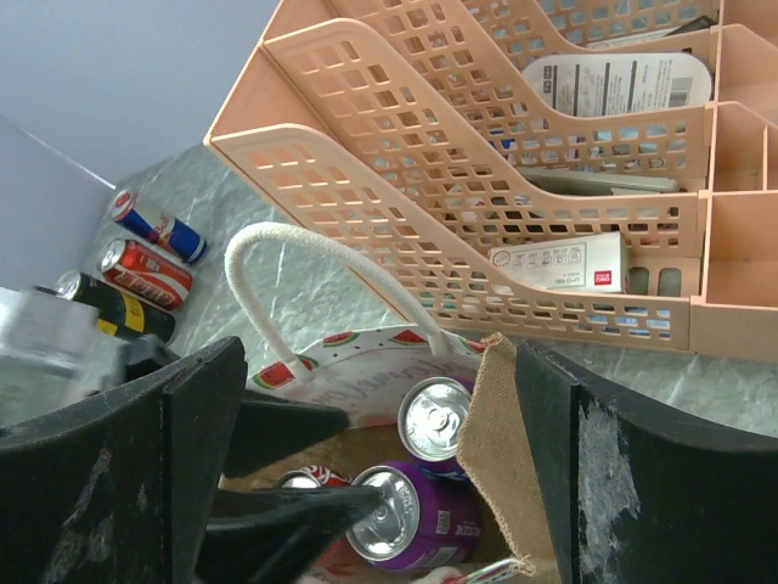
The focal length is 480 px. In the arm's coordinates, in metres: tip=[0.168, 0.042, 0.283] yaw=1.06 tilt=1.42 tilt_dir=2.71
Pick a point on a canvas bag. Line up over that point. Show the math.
Canvas bag: pixel (311, 376)
Going straight down, the gripper lands at: (562, 470)
Gap right in the image ≈ -0.149 m
Gap up in the image ≈ 0.061 m
Image right, in the arm's axes = (cos(yaw), sin(yaw)) = (cos(1.06), sin(1.06)) = (0.489, 0.872)
Image up, in the arm's axes = (-sin(yaw), cos(yaw)) = (-0.872, 0.489)
Move = gap right × image right + gap up × image up = -0.149 × (0.489, 0.872) + 0.061 × (-0.872, 0.489) = (-0.126, -0.100) m
Target = tip + move = (0.168, 0.042) + (-0.126, -0.100) = (0.042, -0.058) m
Length of the move = √((-0.126)² + (-0.100)²) = 0.161 m
Lined up to begin with (within 0.02 m)? 0.161 ≥ 0.02, so no
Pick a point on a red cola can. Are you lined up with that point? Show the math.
Red cola can: pixel (311, 477)
Going straight down, the gripper lands at: (562, 470)
Gap right in the image ≈ -0.150 m
Gap up in the image ≈ -0.008 m
Image right, in the arm's axes = (cos(yaw), sin(yaw)) = (cos(1.06), sin(1.06)) = (0.489, 0.872)
Image up, in the arm's axes = (-sin(yaw), cos(yaw)) = (-0.872, 0.489)
Move = gap right × image right + gap up × image up = -0.150 × (0.489, 0.872) + (-0.008) × (-0.872, 0.489) = (-0.066, -0.135) m
Target = tip + move = (0.168, 0.042) + (-0.066, -0.135) = (0.102, -0.093) m
Length of the move = √((-0.066)² + (-0.135)²) = 0.150 m
Lined up (within 0.02 m)? 0.150 ≥ 0.02, so no
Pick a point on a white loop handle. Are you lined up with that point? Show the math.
White loop handle: pixel (258, 231)
Going straight down, the gripper lands at: (562, 470)
Gap right in the image ≈ -0.089 m
Gap up in the image ≈ 0.088 m
Image right, in the arm's axes = (cos(yaw), sin(yaw)) = (cos(1.06), sin(1.06)) = (0.489, 0.872)
Image up, in the arm's axes = (-sin(yaw), cos(yaw)) = (-0.872, 0.489)
Move = gap right × image right + gap up × image up = -0.089 × (0.489, 0.872) + 0.088 × (-0.872, 0.489) = (-0.120, -0.035) m
Target = tip + move = (0.168, 0.042) + (-0.120, -0.035) = (0.048, 0.007) m
Length of the move = √((-0.120)² + (-0.035)²) = 0.125 m
Lined up (within 0.02 m)? 0.125 ≥ 0.02, so no
